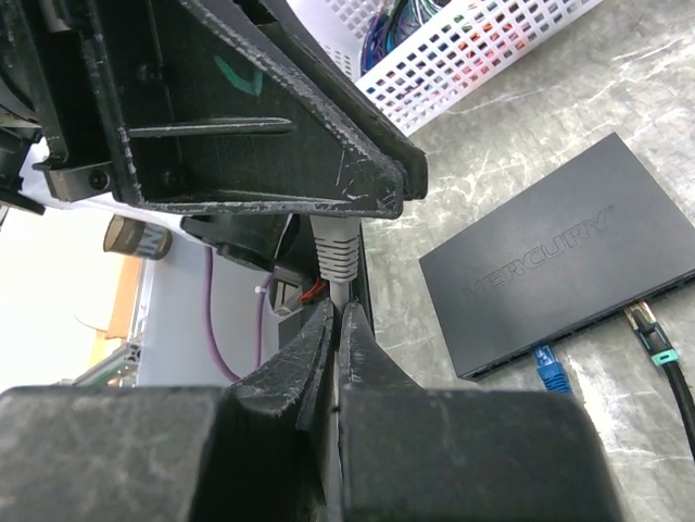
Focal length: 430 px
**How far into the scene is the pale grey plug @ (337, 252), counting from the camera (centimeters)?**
13.5 cm

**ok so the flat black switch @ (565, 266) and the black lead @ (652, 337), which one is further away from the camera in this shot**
the flat black switch

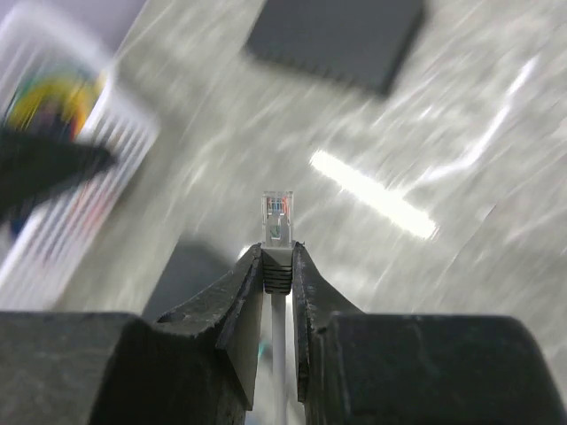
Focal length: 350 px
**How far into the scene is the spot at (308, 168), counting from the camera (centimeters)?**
33.9 cm

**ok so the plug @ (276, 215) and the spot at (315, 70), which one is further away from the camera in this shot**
the spot at (315, 70)

